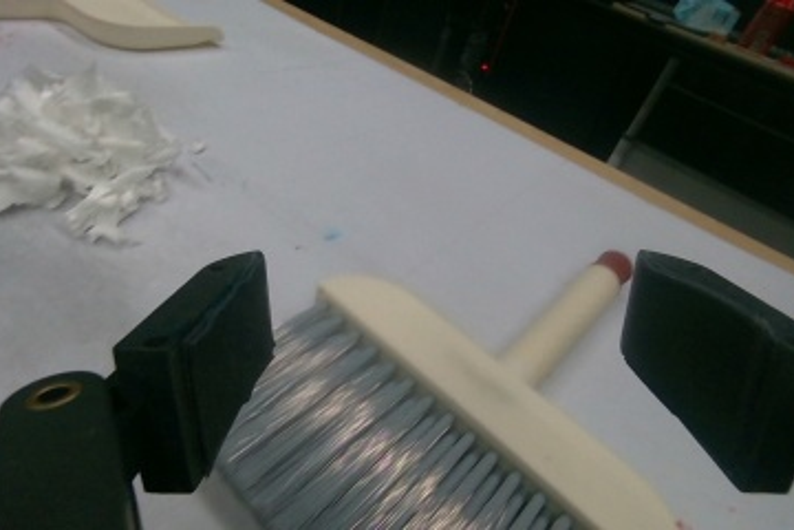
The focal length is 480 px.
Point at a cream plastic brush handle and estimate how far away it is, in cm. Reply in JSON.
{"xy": [532, 358], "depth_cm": 22.2}
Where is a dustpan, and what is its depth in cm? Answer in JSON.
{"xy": [135, 34], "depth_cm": 36.5}
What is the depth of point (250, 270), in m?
0.090
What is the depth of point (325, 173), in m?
0.308
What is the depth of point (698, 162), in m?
1.464
